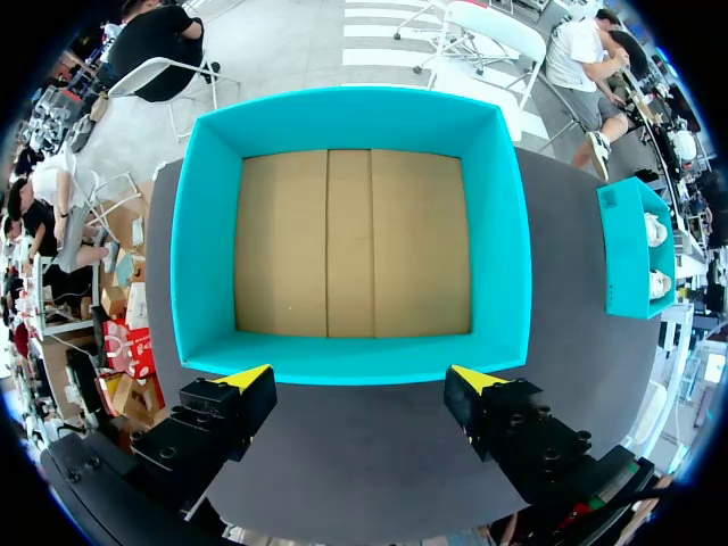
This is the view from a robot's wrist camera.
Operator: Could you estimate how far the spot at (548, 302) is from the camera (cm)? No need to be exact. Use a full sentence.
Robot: The spot at (548, 302) sits 34 cm from the camera.
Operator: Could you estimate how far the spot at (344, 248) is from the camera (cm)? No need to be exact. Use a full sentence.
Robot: The spot at (344, 248) sits 33 cm from the camera.
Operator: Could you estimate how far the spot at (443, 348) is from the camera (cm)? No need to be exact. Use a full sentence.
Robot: The spot at (443, 348) sits 27 cm from the camera.
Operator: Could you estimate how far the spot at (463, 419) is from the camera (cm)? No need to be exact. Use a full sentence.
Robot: The spot at (463, 419) sits 9 cm from the camera.
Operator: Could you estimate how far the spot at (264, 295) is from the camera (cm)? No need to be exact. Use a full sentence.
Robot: The spot at (264, 295) sits 33 cm from the camera.
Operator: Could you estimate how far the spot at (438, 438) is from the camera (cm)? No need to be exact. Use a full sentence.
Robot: The spot at (438, 438) sits 34 cm from the camera.
